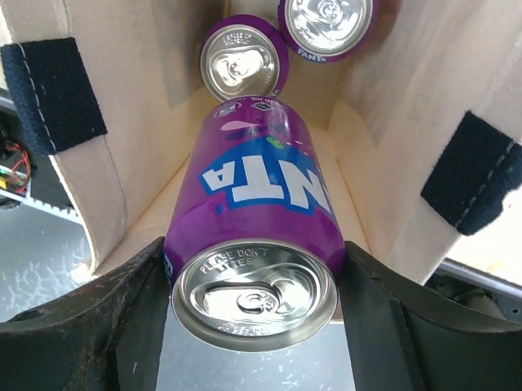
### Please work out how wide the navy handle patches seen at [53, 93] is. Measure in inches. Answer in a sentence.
The breadth of the navy handle patches seen at [53, 93] is about 1.2 in.

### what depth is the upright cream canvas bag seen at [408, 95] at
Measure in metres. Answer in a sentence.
The camera is separated from the upright cream canvas bag seen at [408, 95] by 0.221 m.

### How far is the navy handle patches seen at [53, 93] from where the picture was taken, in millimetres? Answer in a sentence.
The navy handle patches seen at [53, 93] sits 129 mm from the camera.

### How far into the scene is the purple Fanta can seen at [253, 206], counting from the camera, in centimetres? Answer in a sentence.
The z-distance from the camera to the purple Fanta can seen at [253, 206] is 11.1 cm.

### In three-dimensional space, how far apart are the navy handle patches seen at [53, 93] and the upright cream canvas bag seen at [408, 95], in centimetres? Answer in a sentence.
Measured point to point, the navy handle patches seen at [53, 93] and the upright cream canvas bag seen at [408, 95] are 19.0 cm apart.

